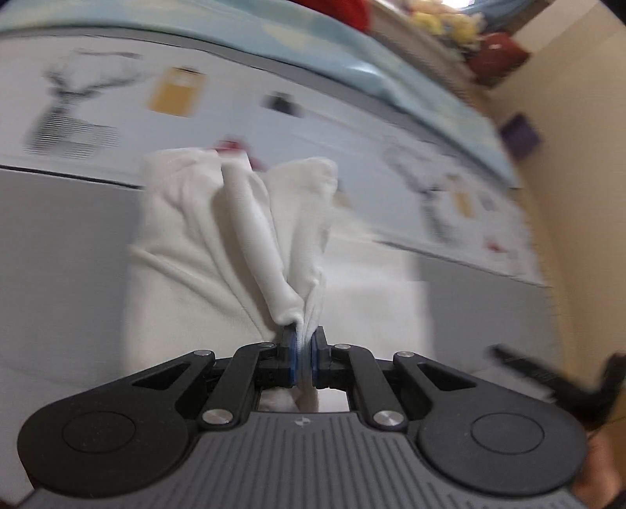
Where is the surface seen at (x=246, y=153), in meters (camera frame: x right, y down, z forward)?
(-0.071, -0.132, 0.332)

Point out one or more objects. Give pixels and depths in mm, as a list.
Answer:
- small white garment [204, 250]: 199 mm
- grey printed cloth [70, 243]: 197 mm

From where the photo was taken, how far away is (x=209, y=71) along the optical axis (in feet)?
1.203

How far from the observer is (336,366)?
3.97 inches

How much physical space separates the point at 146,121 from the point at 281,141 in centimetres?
18.2

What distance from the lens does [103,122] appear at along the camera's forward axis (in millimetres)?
250

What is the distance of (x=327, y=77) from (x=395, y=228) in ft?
1.201

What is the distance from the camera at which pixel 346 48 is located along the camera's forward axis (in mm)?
573

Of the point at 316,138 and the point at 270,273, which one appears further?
the point at 316,138

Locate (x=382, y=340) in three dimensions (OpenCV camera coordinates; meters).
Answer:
(0.082, 0.084, 0.295)

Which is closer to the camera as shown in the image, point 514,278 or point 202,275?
point 202,275

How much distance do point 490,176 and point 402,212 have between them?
631mm

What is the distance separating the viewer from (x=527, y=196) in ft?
2.848

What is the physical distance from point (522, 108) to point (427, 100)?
869 millimetres

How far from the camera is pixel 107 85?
0.881 feet

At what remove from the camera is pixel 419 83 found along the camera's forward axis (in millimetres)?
717

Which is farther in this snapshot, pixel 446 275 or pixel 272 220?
pixel 446 275

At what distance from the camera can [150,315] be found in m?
0.199
